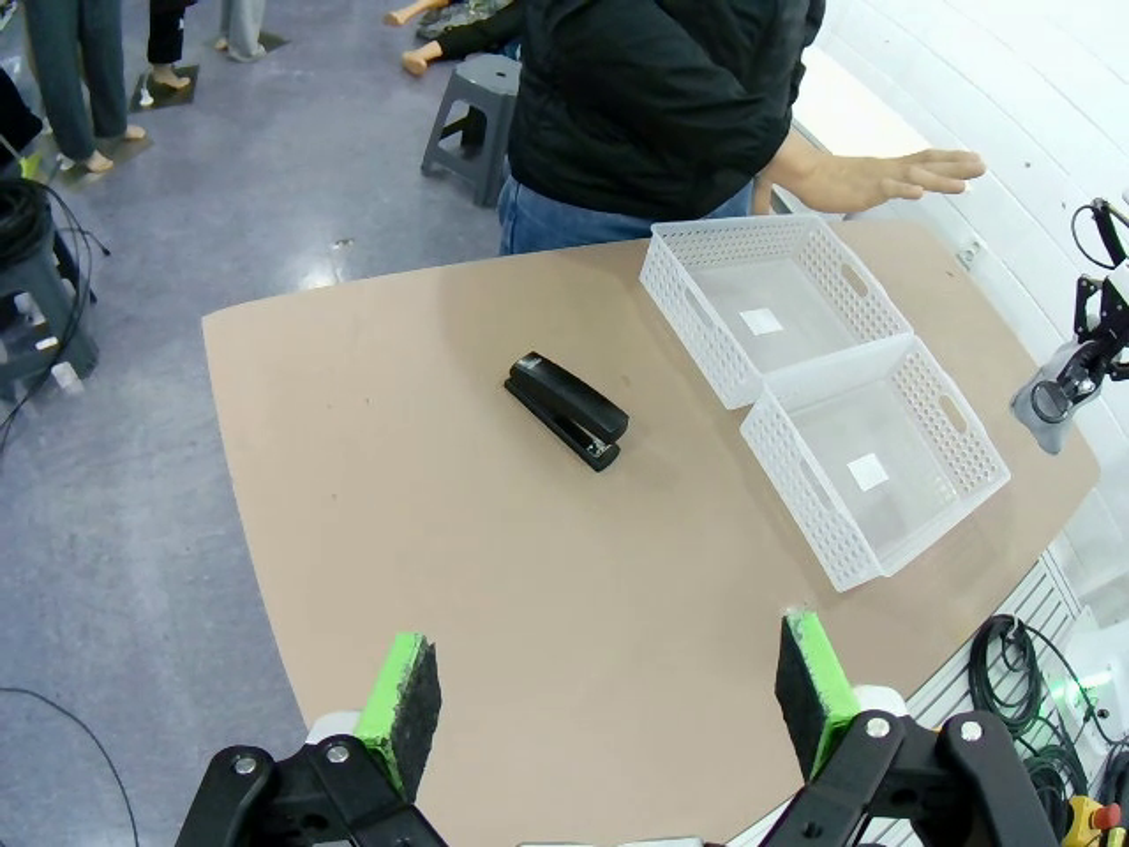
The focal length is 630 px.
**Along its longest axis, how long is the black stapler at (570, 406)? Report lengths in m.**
0.115

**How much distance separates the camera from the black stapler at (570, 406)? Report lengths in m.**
0.536

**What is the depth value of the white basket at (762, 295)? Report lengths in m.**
0.751

